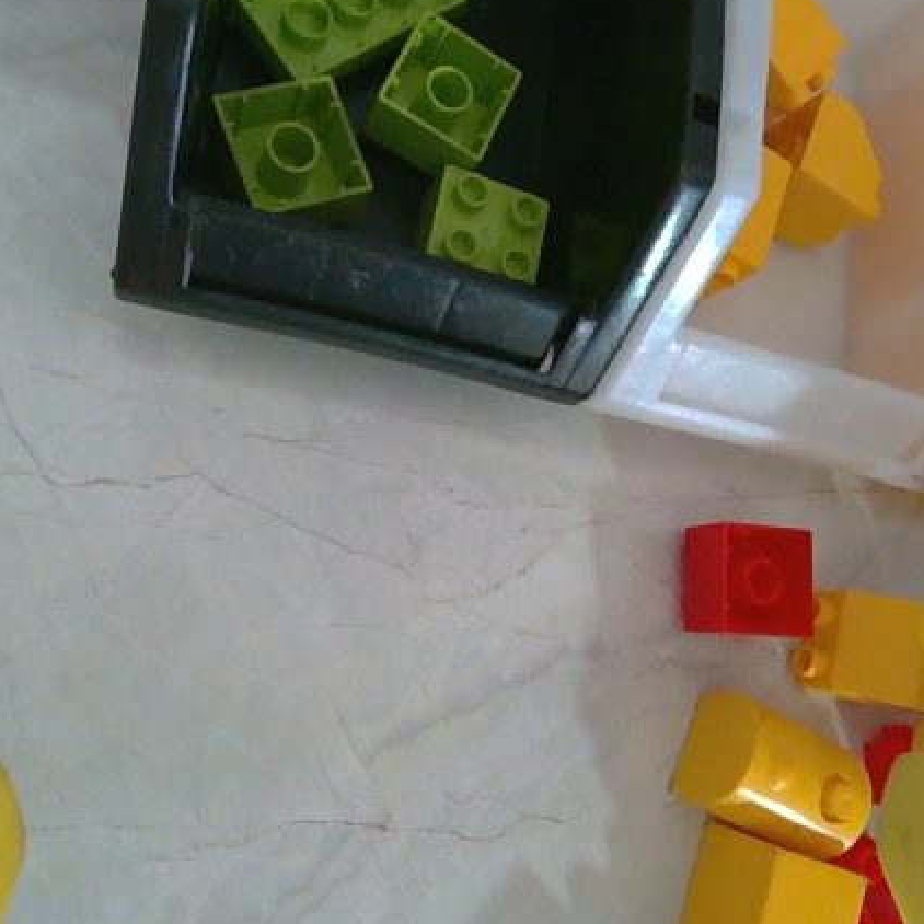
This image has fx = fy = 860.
**Question:** Ranked by vertical place in the image, with rank 1 nearest the top edge, which of the top green brick @ (318, 9) or the lime green brick @ (484, 224) has the higher-numbered rank?
**Answer:** the lime green brick

**Question:** If a robot used the lime green brick @ (484, 224)'s position as its estimate of where the top green brick @ (318, 9) is, which way would that estimate be off in the image, left or right?
**Answer:** right

**Question:** If this photo were printed on clear film and viewed from the front, would the top green brick @ (318, 9) be on the left or right of the lime green brick @ (484, 224)?
**Answer:** left

